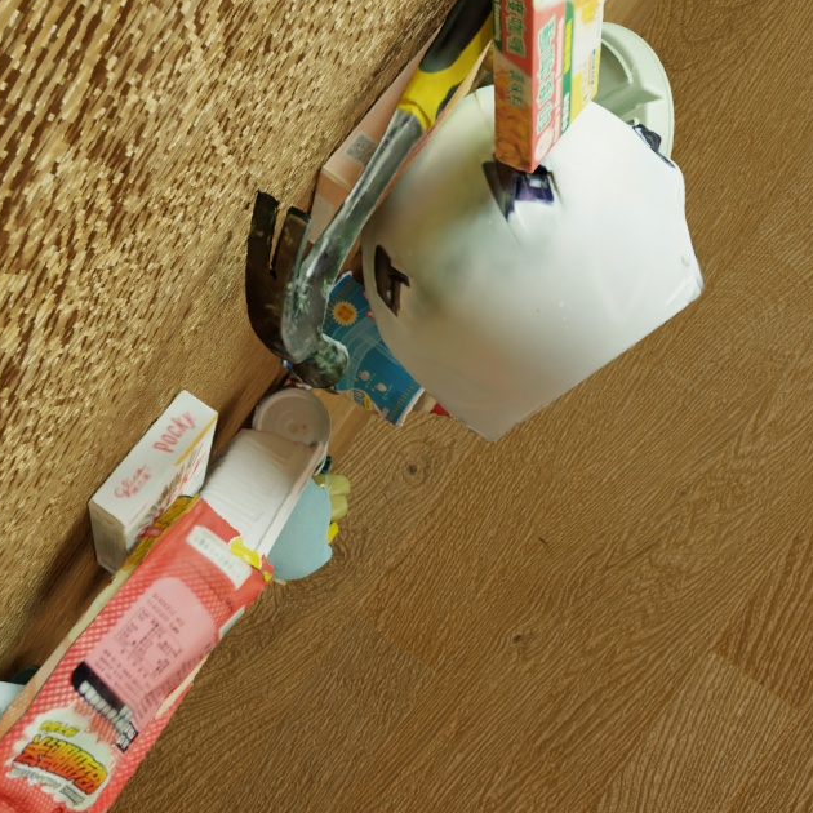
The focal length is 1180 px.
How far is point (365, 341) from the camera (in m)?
0.927
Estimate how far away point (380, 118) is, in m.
0.686
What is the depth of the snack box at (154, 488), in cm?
72.4
